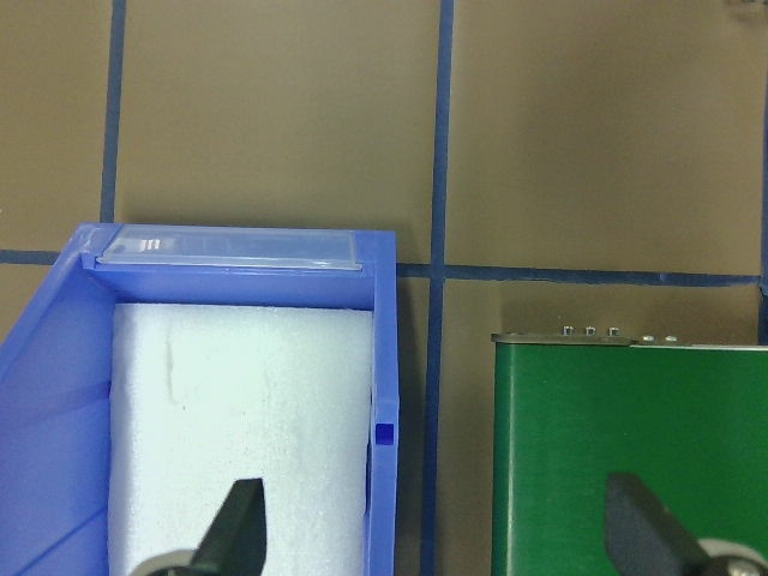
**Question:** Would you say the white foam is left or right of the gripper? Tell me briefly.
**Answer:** Left, judging by the image.

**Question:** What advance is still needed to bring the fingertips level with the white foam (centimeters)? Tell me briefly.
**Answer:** Roughly 20.5 cm ahead of the tips.

